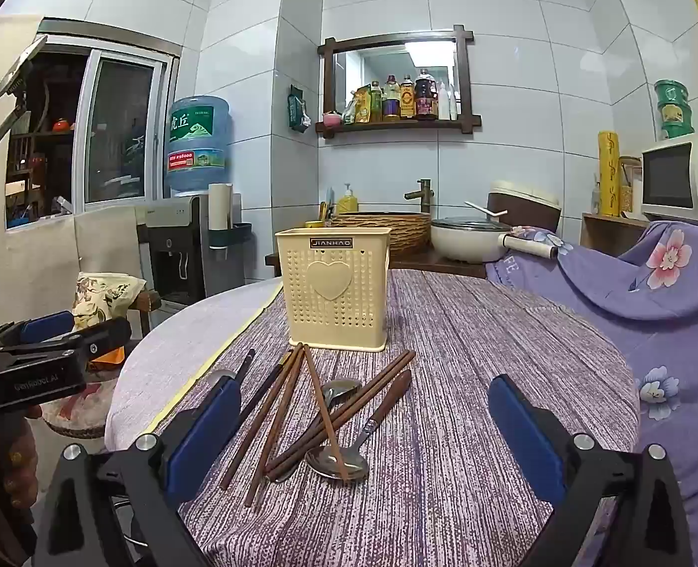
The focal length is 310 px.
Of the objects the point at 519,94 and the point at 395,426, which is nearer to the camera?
the point at 395,426

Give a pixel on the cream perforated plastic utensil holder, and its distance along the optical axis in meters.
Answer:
[333, 290], 0.378 meters

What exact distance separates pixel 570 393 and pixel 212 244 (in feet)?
3.576

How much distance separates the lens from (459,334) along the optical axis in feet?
1.408

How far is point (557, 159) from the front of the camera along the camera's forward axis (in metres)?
1.037

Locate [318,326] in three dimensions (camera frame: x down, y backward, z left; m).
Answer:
(0.056, -0.400, 0.040)

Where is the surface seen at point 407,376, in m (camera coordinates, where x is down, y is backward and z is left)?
(0.099, -0.314, -0.063)

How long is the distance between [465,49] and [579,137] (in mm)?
652

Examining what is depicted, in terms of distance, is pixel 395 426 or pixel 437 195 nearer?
pixel 395 426

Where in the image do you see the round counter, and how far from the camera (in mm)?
(463, 465), 194 mm

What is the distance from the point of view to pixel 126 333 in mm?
154

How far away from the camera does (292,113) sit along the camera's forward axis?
3.712ft

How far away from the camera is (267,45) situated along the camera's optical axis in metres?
0.973

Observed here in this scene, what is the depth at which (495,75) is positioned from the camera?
1.034m

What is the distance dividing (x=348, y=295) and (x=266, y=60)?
117.8 centimetres

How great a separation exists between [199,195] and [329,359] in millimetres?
873

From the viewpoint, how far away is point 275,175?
1.141 m

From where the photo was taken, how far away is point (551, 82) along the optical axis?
93.5cm

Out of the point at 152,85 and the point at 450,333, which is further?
the point at 152,85
